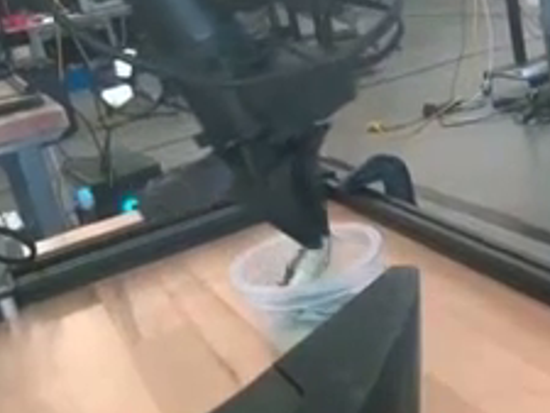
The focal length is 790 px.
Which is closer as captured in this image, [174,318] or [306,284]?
[306,284]

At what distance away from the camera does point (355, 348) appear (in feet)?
0.26

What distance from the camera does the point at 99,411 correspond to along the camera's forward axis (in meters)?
0.53

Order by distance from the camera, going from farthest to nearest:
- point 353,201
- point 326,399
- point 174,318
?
point 353,201 → point 174,318 → point 326,399

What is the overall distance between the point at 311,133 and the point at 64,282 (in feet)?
1.14

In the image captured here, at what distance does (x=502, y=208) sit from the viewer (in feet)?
9.37

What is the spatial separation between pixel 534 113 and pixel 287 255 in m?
3.46

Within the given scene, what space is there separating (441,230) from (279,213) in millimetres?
185

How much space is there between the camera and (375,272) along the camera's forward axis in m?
0.53

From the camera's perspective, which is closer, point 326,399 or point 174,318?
point 326,399

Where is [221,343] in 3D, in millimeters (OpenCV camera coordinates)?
(-35, 95, 581)

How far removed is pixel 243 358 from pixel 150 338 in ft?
0.32

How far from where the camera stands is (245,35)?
18.93 inches

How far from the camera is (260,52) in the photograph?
48.2 centimetres

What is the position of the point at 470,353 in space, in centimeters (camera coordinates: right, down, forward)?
(12.0, 9.0, 48.0)

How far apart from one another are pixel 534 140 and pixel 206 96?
10.797 feet

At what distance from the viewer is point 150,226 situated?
81.6cm

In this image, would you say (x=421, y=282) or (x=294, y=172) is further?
(x=421, y=282)

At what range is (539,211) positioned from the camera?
9.009ft

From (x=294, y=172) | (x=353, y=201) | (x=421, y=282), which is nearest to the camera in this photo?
(x=294, y=172)

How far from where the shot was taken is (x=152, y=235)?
0.80m

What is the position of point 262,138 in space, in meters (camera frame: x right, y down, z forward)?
(-0.006, -0.041, 0.484)

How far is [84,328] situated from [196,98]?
26.1 cm
